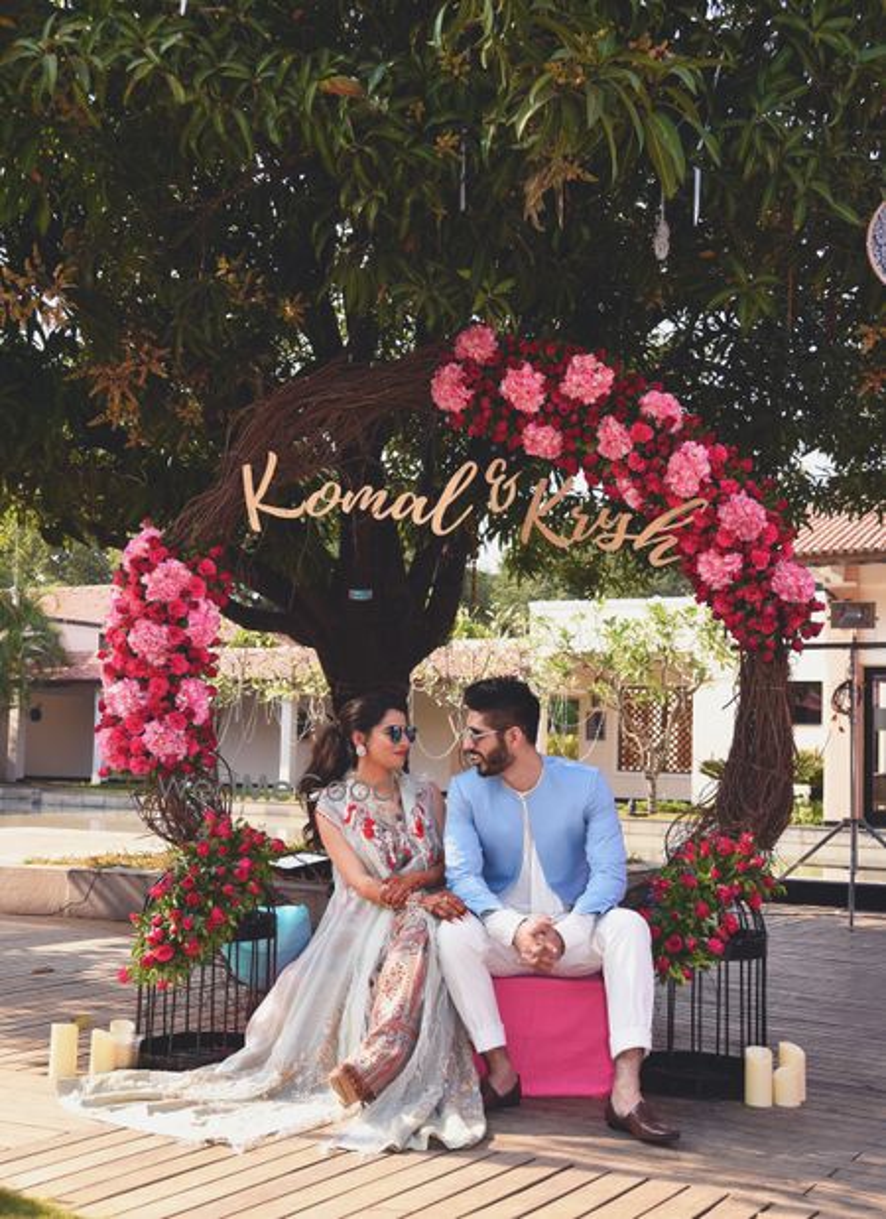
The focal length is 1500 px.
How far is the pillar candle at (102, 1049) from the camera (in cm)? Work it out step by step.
Edges: (103, 1029), (100, 1073)
Real size ≈ 17.7 cm
Size in the image = √((103 − 100)² + (1073 − 1029)²) = 44 px
Distance = focal length × real size / size in the image = 1500 × 17.7 / 44 = 603.4 cm
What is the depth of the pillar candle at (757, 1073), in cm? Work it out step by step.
Edges: (759, 1046), (759, 1108)
Real size ≈ 24.4 cm
Size in the image = 1108 − 1046 = 62 px
Distance = focal length × real size / size in the image = 1500 × 24.4 / 62 = 590.3 cm
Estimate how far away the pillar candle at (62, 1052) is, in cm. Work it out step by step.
Edges: (65, 1022), (63, 1081)
Real size ≈ 23.3 cm
Size in the image = √((65 − 63)² + (1081 − 1022)²) = 59 px
Distance = focal length × real size / size in the image = 1500 × 23.3 / 59 = 592.4 cm
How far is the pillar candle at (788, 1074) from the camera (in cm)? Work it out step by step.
Edges: (790, 1042), (790, 1108)
Real size ≈ 26.3 cm
Size in the image = 1108 − 1042 = 66 px
Distance = focal length × real size / size in the image = 1500 × 26.3 / 66 = 597.7 cm
